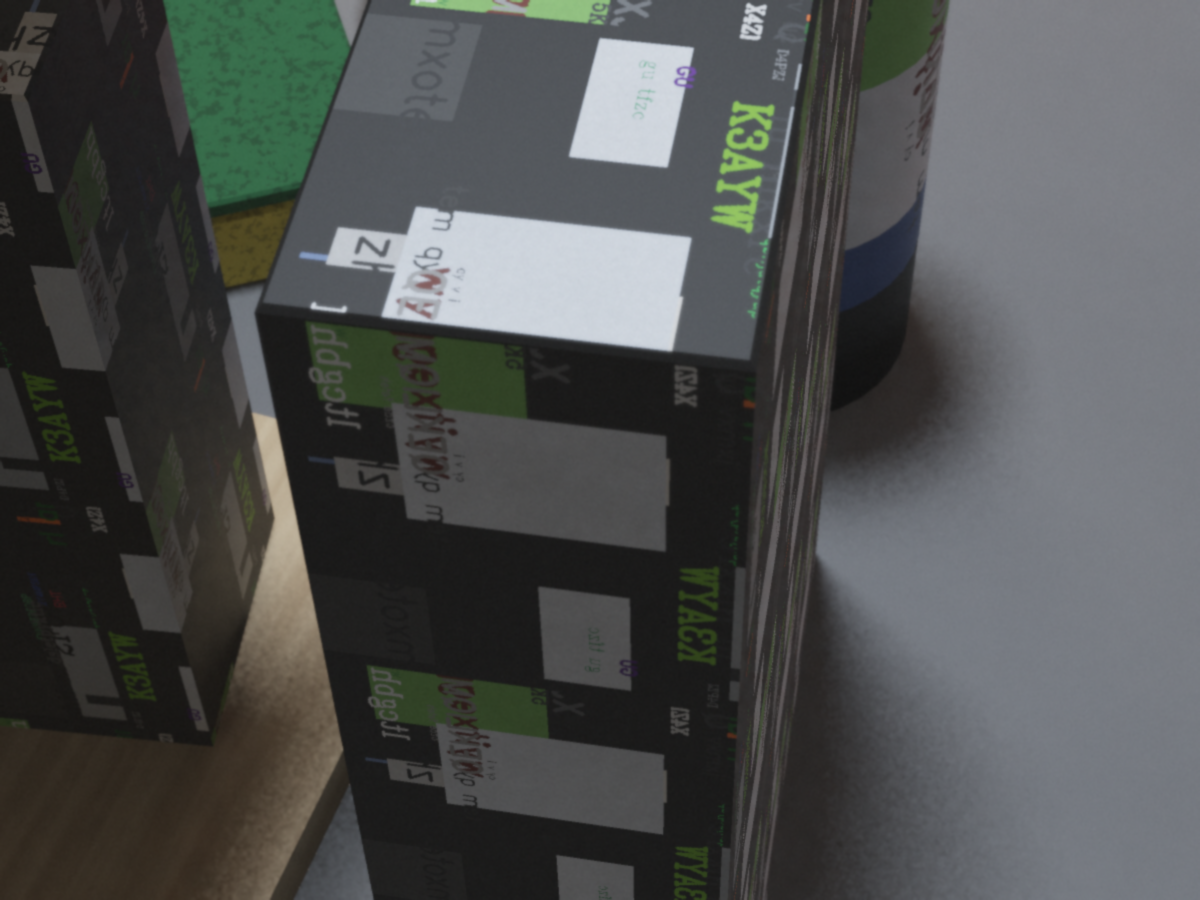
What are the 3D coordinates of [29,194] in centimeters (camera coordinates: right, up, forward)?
(-9.8, 4.4, 38.7)

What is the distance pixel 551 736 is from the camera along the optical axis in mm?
278

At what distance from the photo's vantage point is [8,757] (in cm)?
52.6

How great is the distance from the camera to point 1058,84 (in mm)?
686

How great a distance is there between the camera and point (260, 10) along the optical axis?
2.172 feet

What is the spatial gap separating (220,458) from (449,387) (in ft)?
0.951

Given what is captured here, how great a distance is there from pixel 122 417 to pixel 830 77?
0.184m

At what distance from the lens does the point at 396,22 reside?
251 mm

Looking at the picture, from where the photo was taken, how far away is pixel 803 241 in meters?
0.285

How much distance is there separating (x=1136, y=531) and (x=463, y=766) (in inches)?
13.05

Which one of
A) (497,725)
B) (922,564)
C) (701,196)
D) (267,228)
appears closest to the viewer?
(701,196)

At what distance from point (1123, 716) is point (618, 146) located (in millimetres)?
345

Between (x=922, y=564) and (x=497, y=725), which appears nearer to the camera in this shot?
(x=497, y=725)

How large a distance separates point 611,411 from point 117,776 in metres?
0.326

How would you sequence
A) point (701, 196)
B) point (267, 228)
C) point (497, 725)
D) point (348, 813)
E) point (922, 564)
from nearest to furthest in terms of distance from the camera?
point (701, 196), point (497, 725), point (348, 813), point (922, 564), point (267, 228)

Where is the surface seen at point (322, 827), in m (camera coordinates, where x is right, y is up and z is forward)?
(-0.065, -0.088, 0.526)

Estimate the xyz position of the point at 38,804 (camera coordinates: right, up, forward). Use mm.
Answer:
(-129, -81, 518)

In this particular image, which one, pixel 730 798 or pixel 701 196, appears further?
pixel 730 798

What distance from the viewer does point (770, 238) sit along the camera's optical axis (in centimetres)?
22.9

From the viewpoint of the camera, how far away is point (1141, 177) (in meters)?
0.661

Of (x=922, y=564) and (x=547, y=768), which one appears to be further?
(x=922, y=564)

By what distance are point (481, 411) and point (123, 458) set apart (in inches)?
8.92

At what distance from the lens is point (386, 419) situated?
0.771ft
